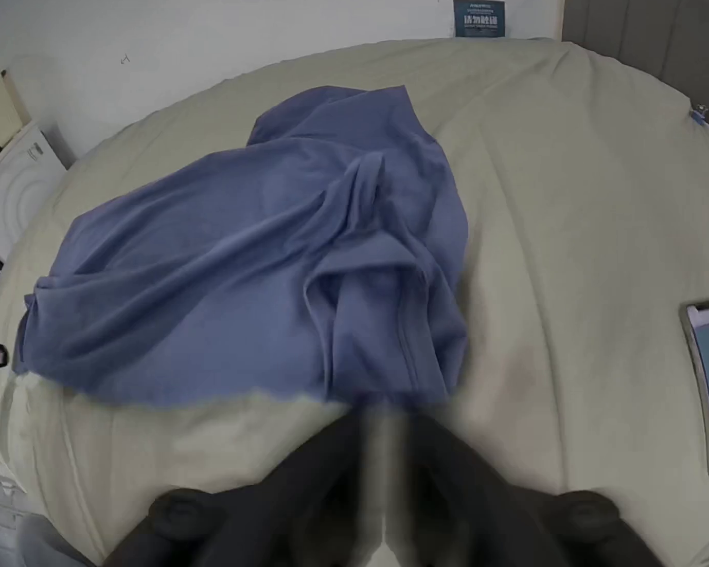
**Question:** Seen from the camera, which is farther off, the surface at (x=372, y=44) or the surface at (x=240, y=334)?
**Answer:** surface at (x=372, y=44)

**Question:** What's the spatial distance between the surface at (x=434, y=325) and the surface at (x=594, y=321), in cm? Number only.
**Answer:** 11.7

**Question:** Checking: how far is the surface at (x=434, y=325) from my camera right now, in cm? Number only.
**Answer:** 14.5

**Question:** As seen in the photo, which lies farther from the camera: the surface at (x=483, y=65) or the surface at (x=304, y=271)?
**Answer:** surface at (x=483, y=65)

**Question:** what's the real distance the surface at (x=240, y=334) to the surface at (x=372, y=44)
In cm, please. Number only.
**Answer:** 84.8

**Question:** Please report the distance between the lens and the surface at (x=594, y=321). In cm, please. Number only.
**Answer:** 14.9

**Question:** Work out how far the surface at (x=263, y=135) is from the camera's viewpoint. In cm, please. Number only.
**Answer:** 29.4

